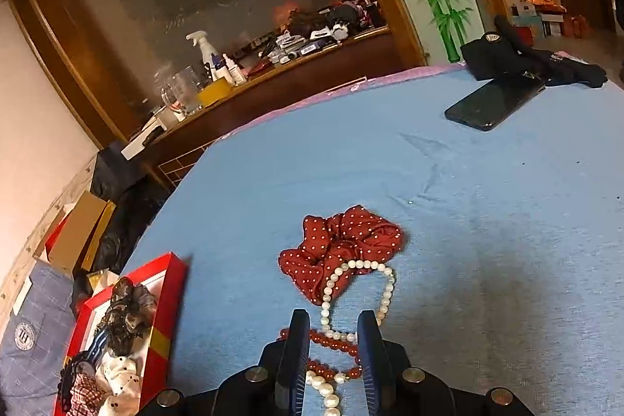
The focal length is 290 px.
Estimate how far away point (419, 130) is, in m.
0.341
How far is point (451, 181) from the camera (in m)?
0.259
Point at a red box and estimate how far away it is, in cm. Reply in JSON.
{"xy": [170, 295], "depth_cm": 30.3}
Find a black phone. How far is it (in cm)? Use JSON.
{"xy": [493, 105], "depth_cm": 30.4}
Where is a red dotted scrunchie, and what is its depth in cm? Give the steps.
Pixel: (341, 247)
Endpoints: (289, 277), (381, 216)
Size in the image = sqrt((381 - 289)**2 + (277 - 216)**2) = 110 px
Actual size ~ 9.0 cm
Distance = focal length * actual size / size in the image = 290 * 9.0 / 110 = 23.7 cm
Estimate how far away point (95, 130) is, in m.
1.060
